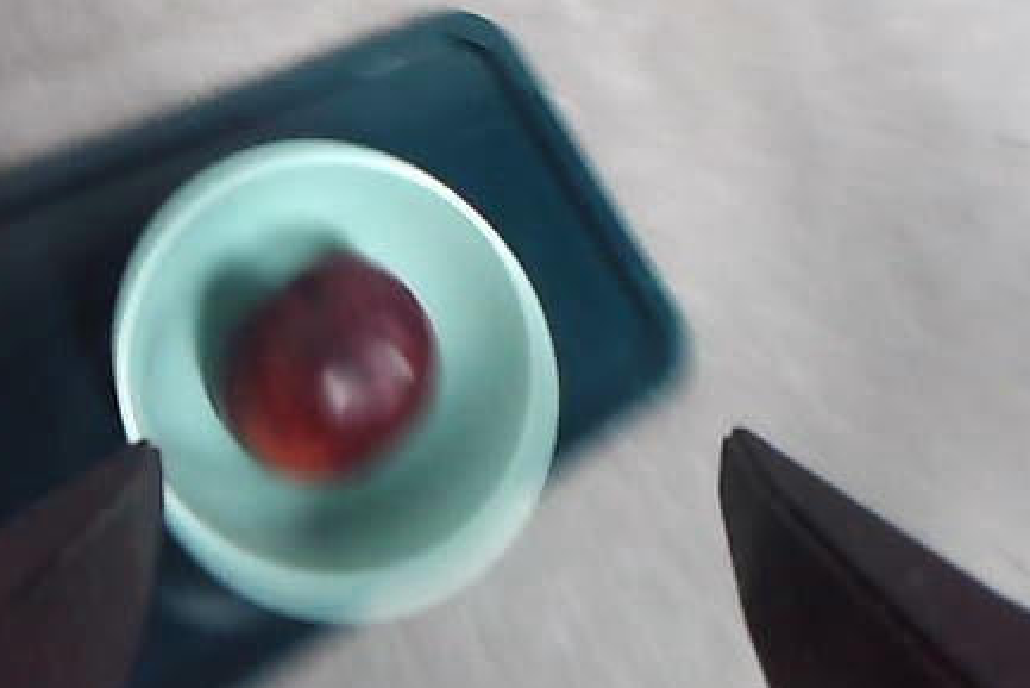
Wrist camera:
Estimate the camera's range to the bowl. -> The bowl sits about 32.6 cm away.
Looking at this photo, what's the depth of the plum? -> 29.3 cm or so.
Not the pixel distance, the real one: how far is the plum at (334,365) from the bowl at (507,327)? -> It's about 6.0 cm.
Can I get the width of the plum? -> Around 6.3 cm, I'd say.
